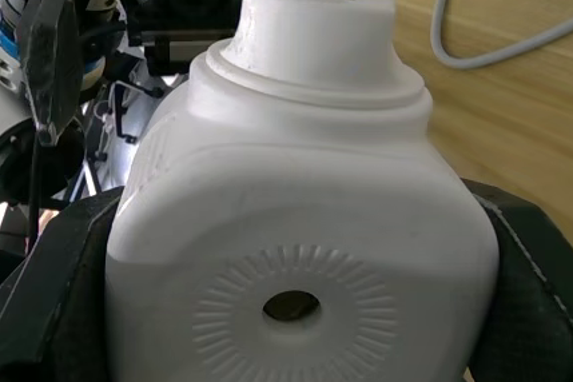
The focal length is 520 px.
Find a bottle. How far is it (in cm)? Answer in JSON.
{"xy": [302, 257], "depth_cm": 7.2}
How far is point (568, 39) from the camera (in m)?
0.312
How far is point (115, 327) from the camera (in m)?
0.076
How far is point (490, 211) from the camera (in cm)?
8.0
